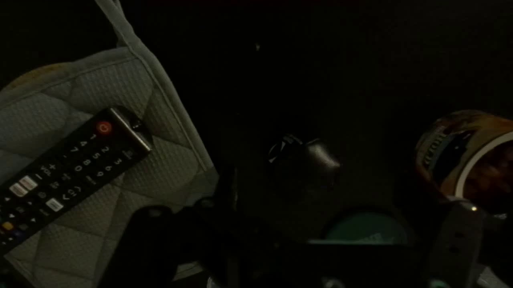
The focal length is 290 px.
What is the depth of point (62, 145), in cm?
20.5
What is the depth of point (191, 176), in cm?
24.4
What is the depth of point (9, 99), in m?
0.215
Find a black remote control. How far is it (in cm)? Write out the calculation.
Position in the image: (109, 143)
Opposite edges: (46, 151), (80, 201)
Apparent size = √((80 − 46)² + (201 − 151)²) = 60 px
Actual size ≈ 4.3 cm
Depth = focal length × actual size ÷ apparent size = 290 × 4.3 ÷ 60 = 20.8 cm
